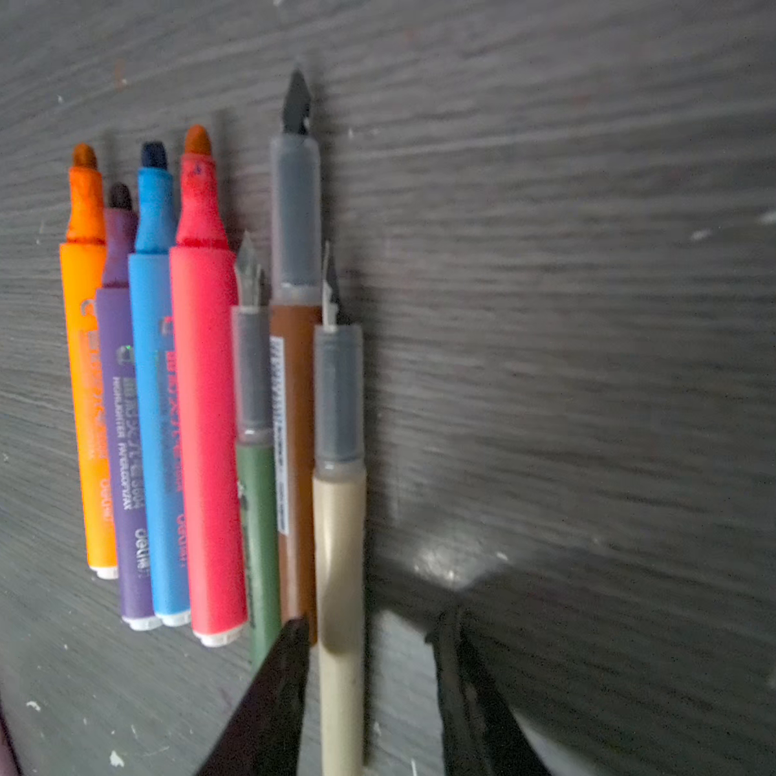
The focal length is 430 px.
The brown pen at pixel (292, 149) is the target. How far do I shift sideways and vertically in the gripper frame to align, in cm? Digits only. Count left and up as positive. [1.5, 8.9]
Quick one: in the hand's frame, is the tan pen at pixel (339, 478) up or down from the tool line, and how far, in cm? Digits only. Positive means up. 3.1
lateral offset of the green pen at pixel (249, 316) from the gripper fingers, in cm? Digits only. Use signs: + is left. 2.7
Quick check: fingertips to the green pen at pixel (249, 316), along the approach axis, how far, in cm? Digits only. 3.3
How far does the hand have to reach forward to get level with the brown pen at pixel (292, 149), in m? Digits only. 0.035
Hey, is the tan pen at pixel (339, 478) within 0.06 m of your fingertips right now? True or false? True.
